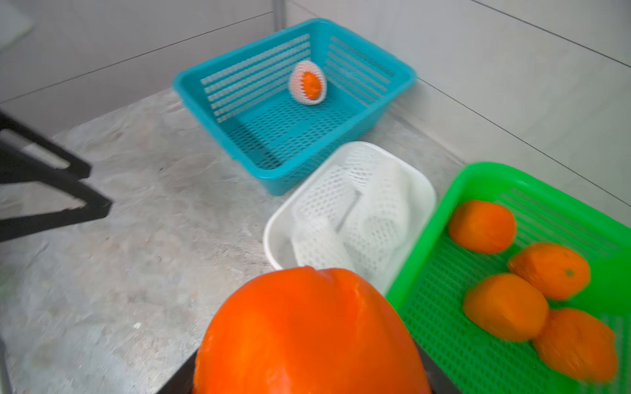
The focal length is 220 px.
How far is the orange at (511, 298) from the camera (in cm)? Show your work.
Real size: about 7.4 cm
Edge pixels: (489, 333), (524, 280)
Size in the image = sqrt((524 - 489)^2 + (333 - 280)^2) = 64 px
Distance from the camera = focal length * real size / size in the image = 220 * 7.4 / 64 = 25.4 cm
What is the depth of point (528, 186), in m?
0.301
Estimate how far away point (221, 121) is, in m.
0.446
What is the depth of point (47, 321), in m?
0.289
